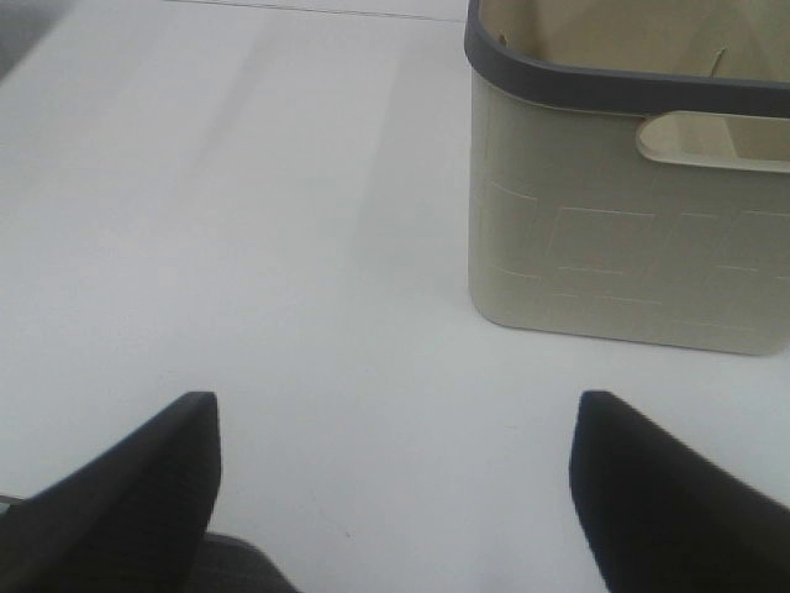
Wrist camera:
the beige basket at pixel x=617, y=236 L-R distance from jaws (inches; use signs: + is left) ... -5
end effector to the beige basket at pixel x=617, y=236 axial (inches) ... 8
